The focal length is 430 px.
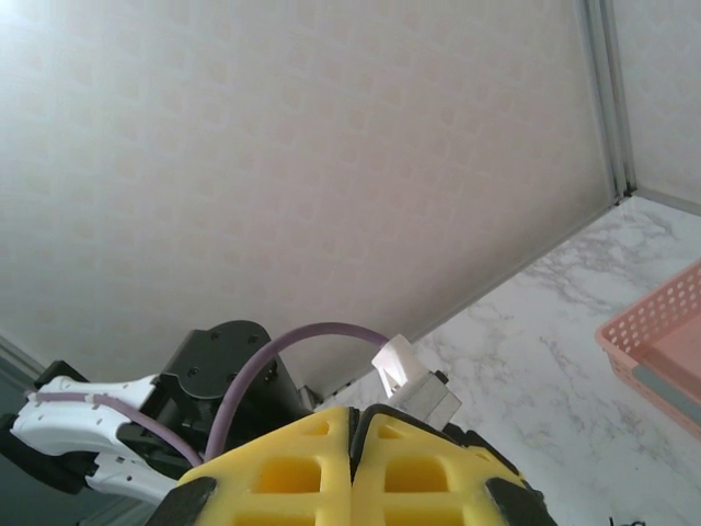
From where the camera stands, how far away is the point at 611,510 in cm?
45.3

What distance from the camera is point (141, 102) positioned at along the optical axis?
0.536 m

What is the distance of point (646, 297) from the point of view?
523mm

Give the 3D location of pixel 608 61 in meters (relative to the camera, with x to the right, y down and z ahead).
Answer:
(0.420, -0.333, 0.697)

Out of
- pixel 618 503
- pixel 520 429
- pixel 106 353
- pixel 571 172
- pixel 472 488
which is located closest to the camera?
pixel 472 488

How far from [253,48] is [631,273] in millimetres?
637

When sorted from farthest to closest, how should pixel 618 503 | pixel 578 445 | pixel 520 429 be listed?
pixel 520 429
pixel 578 445
pixel 618 503

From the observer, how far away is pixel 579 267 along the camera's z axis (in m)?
0.718

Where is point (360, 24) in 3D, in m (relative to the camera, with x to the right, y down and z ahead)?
(0.014, -0.324, 0.576)

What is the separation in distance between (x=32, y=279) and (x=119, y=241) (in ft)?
0.424

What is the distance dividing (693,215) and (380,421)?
82.1 cm

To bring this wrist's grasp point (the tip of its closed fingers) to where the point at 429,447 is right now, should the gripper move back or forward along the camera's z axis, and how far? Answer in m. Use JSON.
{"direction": "back", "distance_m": 0.021}

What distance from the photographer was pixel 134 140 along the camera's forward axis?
0.552 meters

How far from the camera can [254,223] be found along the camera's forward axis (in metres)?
0.649

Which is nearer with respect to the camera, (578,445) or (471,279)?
(578,445)

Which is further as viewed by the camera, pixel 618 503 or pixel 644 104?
pixel 644 104

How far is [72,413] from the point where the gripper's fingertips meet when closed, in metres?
0.371

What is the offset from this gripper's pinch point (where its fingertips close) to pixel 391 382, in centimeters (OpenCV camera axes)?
(2.1, 2.6, 13.5)

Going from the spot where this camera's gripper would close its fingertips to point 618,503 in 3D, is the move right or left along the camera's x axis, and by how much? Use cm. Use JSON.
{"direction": "right", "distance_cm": 28.4}

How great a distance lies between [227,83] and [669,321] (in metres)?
0.646

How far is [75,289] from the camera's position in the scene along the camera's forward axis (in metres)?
0.618

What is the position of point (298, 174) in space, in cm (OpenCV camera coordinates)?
(-7.7, -13.5, 63.6)

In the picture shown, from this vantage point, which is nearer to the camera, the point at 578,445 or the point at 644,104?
the point at 578,445

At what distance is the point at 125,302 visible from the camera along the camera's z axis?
0.648m

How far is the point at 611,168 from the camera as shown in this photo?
2.667 ft

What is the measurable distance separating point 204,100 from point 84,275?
0.993ft

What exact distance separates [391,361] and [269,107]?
0.459m
